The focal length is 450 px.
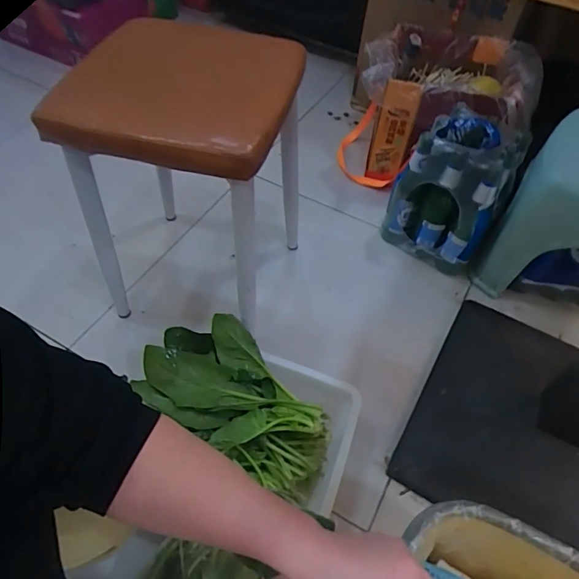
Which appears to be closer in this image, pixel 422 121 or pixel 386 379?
pixel 386 379

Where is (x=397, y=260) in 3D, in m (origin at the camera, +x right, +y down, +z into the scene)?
(0.236, -0.064, 0.995)

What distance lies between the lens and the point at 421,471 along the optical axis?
71.0 cm

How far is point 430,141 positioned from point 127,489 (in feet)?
2.519

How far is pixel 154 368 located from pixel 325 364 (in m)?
0.312

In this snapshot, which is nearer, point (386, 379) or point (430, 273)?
point (386, 379)

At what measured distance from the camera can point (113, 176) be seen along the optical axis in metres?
1.016

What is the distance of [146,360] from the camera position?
0.724 meters

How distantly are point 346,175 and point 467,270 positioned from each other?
39.0 centimetres

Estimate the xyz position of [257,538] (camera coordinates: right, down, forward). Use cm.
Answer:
(-2.4, 18.4, 33.6)

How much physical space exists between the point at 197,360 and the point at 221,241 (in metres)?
0.362

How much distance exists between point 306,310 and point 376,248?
0.229 meters

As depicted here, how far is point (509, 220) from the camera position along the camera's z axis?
0.883 metres

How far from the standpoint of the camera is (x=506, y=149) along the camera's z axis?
0.838 meters

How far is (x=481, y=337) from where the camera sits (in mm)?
871

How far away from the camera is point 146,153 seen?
21.91 inches

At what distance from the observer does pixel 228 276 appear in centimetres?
96.9

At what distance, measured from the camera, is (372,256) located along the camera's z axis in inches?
39.30

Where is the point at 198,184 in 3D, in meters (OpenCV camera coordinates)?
(-0.211, -0.242, 1.051)

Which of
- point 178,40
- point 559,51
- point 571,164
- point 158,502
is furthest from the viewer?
point 559,51

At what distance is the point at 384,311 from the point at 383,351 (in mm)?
94

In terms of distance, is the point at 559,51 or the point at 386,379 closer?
the point at 386,379

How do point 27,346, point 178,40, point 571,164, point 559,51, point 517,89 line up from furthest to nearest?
point 559,51
point 517,89
point 571,164
point 178,40
point 27,346
